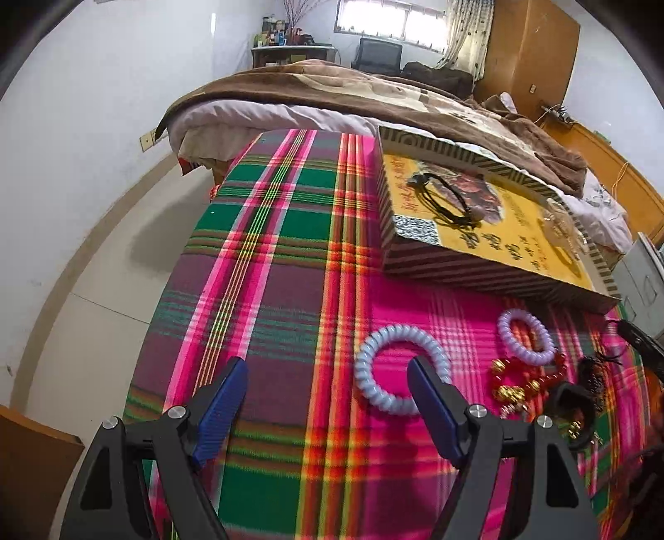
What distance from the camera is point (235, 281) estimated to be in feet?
0.516

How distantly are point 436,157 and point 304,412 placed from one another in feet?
1.134

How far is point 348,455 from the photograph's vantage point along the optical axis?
0.342 ft

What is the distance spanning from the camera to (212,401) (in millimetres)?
79

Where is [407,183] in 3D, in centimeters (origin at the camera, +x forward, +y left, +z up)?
(24.9, -8.5, 11.5)

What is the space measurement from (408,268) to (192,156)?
0.699 metres

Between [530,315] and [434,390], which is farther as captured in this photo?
[530,315]

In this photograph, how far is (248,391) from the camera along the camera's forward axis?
0.118 m

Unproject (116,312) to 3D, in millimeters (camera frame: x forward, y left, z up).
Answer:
(651, 732, -75)

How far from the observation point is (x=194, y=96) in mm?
477

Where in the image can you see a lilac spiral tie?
(526,337)

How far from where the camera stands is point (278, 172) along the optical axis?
9.54 inches

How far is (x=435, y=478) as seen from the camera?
0.316ft

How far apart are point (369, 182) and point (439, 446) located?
0.794 feet

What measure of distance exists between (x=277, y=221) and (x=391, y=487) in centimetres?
19.4

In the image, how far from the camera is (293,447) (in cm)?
10.4

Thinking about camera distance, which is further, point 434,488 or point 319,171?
point 319,171

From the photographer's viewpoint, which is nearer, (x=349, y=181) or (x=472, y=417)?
(x=472, y=417)

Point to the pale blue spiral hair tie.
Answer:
(401, 370)
